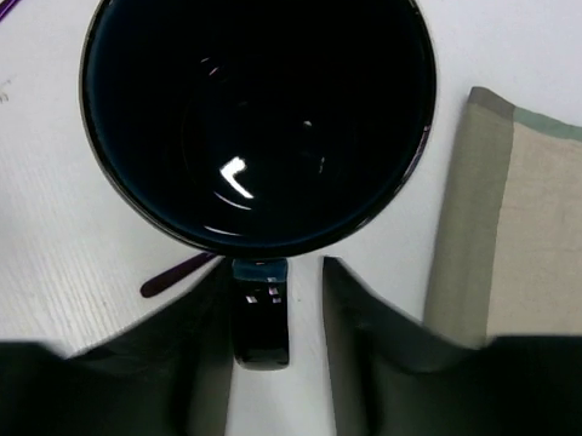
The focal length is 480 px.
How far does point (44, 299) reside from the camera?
1.020 ft

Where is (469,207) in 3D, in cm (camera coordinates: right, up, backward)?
(13.0, 0.8, -35.1)

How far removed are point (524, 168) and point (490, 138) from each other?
3.5 centimetres

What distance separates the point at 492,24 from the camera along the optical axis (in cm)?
38.7

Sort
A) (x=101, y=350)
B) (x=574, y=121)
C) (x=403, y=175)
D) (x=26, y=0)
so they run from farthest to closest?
(x=574, y=121) > (x=26, y=0) > (x=403, y=175) > (x=101, y=350)

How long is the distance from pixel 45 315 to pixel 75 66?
0.178 meters

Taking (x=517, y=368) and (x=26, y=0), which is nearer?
(x=517, y=368)

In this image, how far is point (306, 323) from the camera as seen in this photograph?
33.0cm

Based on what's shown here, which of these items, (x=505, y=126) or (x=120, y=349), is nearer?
(x=120, y=349)

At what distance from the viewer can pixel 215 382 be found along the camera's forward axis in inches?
3.59

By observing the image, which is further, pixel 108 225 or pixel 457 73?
pixel 457 73

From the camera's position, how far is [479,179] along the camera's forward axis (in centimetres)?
35.4

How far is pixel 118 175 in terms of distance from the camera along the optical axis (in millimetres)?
114

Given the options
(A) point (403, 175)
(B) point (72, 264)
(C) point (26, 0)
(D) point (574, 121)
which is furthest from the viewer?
(D) point (574, 121)

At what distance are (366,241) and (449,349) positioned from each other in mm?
268

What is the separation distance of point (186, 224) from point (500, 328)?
0.960ft

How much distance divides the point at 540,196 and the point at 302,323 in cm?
20.3

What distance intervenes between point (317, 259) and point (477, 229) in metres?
0.119

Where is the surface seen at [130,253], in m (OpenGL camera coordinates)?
(-0.109, -0.024, -0.323)

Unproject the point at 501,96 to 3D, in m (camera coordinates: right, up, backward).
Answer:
(0.167, 0.097, -0.377)

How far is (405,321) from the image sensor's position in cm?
9.3

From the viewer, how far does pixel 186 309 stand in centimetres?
9.8

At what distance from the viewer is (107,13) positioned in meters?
0.114
